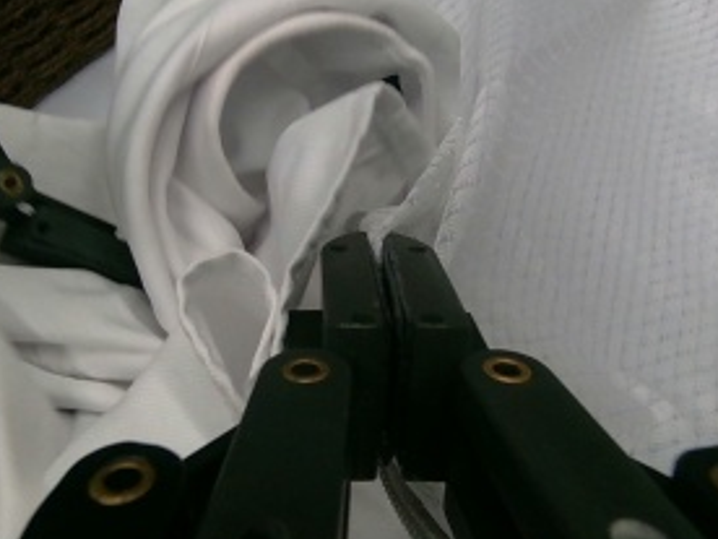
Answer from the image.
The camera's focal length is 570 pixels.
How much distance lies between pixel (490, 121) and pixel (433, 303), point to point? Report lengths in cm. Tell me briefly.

About 16.3 centimetres.

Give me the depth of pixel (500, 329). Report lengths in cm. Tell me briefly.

19.8 centimetres, roughly.

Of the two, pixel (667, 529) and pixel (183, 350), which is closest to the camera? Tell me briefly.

Looks like pixel (667, 529).

